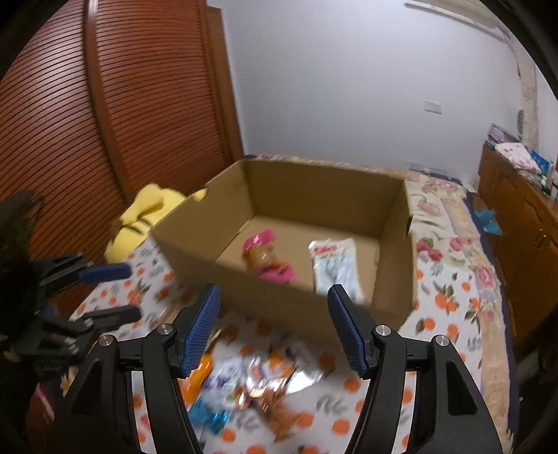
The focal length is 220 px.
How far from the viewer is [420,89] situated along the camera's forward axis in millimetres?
1207

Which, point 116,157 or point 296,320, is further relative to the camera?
point 116,157

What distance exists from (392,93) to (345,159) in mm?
841

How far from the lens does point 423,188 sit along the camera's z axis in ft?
3.292

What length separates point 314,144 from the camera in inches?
79.31

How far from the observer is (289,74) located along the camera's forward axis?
1.626 m

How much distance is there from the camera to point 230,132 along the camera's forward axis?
4.079ft

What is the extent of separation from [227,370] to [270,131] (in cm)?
226.5

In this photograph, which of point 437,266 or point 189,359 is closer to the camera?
point 189,359

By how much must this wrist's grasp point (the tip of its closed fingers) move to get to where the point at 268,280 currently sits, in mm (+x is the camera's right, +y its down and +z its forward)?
(-5, 4, 48)

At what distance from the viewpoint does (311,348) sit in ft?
0.770

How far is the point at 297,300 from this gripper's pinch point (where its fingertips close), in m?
0.060

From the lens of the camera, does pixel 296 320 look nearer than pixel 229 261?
Yes

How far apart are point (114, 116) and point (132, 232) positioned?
19.30 inches

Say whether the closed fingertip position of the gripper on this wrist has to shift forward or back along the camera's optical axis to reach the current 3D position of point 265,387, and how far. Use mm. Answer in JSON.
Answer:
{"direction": "forward", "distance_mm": 59}

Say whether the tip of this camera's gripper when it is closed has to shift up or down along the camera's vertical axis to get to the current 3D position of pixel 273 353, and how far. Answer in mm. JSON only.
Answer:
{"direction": "down", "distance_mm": 108}

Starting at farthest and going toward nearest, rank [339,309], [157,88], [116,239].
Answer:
[157,88] → [116,239] → [339,309]

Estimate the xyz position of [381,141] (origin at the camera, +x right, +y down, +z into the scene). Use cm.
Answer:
(101.3, -83.7, 170.3)

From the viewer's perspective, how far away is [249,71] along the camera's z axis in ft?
5.653

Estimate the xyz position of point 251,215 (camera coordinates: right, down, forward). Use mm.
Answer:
(-46, -35, 459)

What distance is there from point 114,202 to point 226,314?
2.576 ft

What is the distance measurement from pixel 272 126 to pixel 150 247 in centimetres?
200.8

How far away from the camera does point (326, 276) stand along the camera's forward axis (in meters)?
0.305

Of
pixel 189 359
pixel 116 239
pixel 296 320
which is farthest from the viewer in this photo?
pixel 116 239

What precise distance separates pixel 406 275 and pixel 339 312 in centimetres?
11.9

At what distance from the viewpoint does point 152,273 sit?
361 mm

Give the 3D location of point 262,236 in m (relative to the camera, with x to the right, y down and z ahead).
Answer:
(-0.019, 0.008, 0.361)
